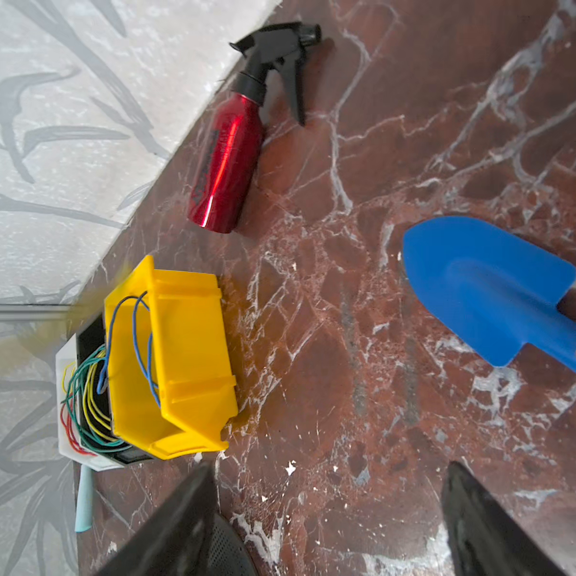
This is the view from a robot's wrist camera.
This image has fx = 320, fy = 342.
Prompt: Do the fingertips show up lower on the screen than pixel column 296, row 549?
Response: no

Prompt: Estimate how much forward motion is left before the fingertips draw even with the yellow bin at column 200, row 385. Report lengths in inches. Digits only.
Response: 6.8

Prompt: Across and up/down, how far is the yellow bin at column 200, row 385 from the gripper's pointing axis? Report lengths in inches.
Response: 4.4 to the left, then 4.8 down

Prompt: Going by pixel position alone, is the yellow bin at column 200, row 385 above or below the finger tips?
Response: above

